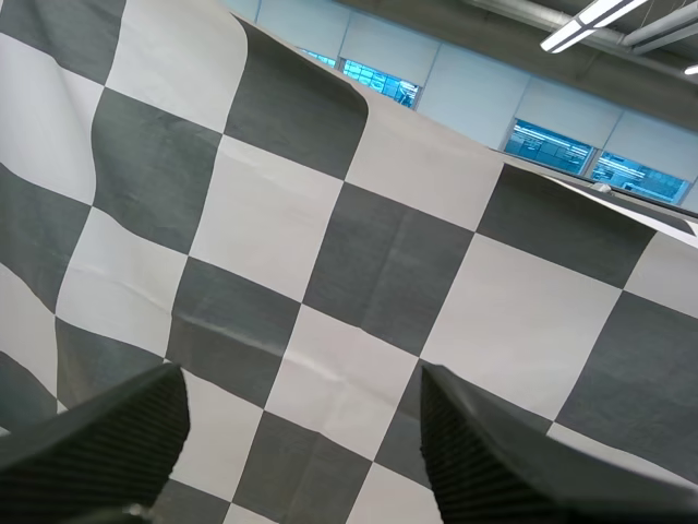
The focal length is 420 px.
camera depth of the point at (73, 119) = 20 inches
foreground pick, the point at (235, 313) vs the point at (434, 34) = The point at (235, 313)
viewer distance to the point at (543, 61) = 179 inches
straight-line distance the point at (590, 80) to the point at (434, 34) = 70 inches
the point at (264, 451) camera distance = 22 inches
closest to lens, the point at (135, 121) or the point at (590, 80) = The point at (135, 121)
